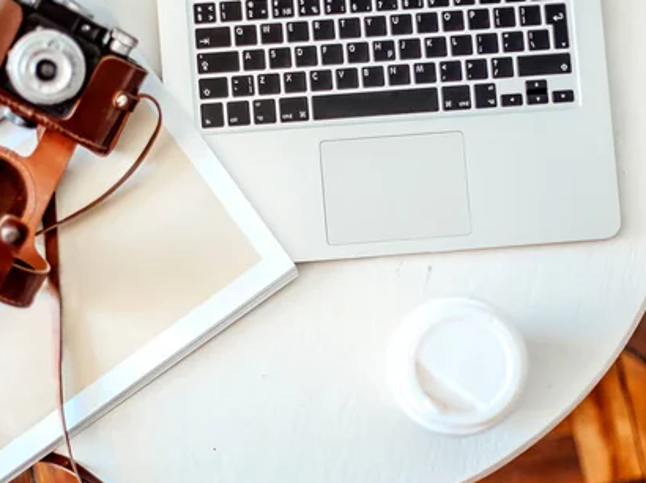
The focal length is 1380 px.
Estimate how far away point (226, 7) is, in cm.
99.3
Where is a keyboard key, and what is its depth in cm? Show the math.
Location: (375, 103)
Edge pixels: (312, 107), (437, 99)
Size in the image = sqrt((437 - 312)^2 + (107 - 99)^2) = 125 px
True size: about 9.0 cm
Depth = focal length * true size / size in the image = 1380 * 9.0 / 125 = 99.4 cm
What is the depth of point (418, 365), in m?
0.950
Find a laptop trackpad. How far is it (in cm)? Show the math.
Location: (394, 188)
Edge pixels: (325, 192), (465, 184)
Size in the image = sqrt((465 - 325)^2 + (192 - 184)^2) = 140 px
True size: about 10.1 cm
Depth = focal length * true size / size in the image = 1380 * 10.1 / 140 = 99.6 cm
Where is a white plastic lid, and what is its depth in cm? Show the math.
Location: (456, 365)
Edge pixels: (389, 345), (522, 386)
Size in the image = sqrt((522 - 389)^2 + (386 - 345)^2) = 139 px
True size: about 9.6 cm
Depth = focal length * true size / size in the image = 1380 * 9.6 / 139 = 95.3 cm
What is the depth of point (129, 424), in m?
0.985
